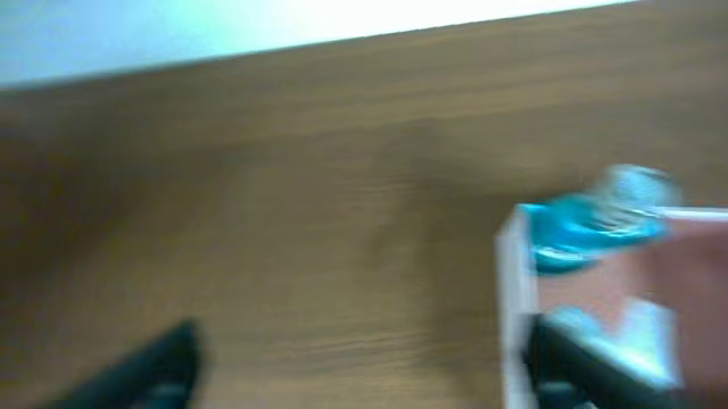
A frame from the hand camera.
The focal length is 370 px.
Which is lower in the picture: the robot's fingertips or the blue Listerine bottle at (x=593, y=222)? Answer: the robot's fingertips
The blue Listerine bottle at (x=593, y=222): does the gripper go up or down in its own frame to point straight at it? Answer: down
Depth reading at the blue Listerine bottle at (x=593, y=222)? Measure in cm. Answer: 22.7cm
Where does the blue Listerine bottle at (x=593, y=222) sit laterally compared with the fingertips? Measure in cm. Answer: right by 14.2cm
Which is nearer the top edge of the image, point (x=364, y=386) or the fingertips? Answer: the fingertips
